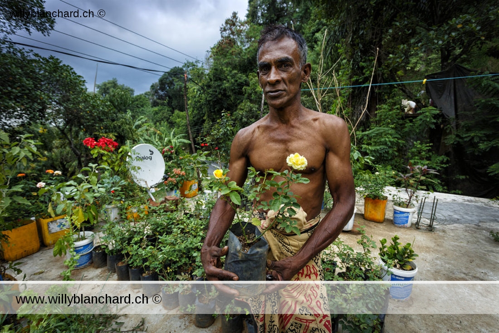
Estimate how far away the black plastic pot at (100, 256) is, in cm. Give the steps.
Endpoints: (99, 245), (99, 268)
Actual size ≈ 33.2 cm
Apparent size = 268 - 245 = 23 px
Focal length ≈ 220 px
Depth = focal length · actual size / apparent size = 220 · 33.2 / 23 = 317.6 cm
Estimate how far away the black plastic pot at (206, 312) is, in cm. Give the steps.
Endpoints: (197, 297), (196, 326)
Actual size ≈ 29.1 cm
Apparent size = √((197 - 196)² + (326 - 297)²) = 29 px
Depth = focal length · actual size / apparent size = 220 · 29.1 / 29 = 220.8 cm
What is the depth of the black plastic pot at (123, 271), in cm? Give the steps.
Endpoints: (122, 261), (122, 280)
Actual size ≈ 24.8 cm
Apparent size = 280 - 261 = 19 px
Depth = focal length · actual size / apparent size = 220 · 24.8 / 19 = 287.2 cm
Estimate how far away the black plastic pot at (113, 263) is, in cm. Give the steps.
Endpoints: (115, 254), (115, 272)
Actual size ≈ 25.1 cm
Apparent size = 272 - 254 = 18 px
Depth = focal length · actual size / apparent size = 220 · 25.1 / 18 = 306.8 cm
